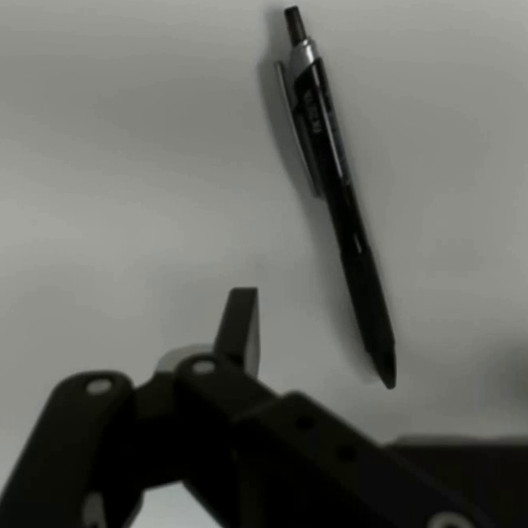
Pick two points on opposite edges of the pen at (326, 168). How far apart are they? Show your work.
True span: about 13.9 cm
Edge pixels: (284, 9), (383, 383)
Apparent span = sqrt((383 - 284)^2 + (383 - 9)^2) = 387 px
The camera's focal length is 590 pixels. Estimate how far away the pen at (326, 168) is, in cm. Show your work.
Depth = focal length * true span / apparent span = 590 * 13.9 / 387 = 21.2 cm
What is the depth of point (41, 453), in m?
0.091
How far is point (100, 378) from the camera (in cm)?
10.9
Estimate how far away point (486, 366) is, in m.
0.231
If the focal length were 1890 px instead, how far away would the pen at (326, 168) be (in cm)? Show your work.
Depth = focal length * true span / apparent span = 1890 * 13.9 / 387 = 67.9 cm
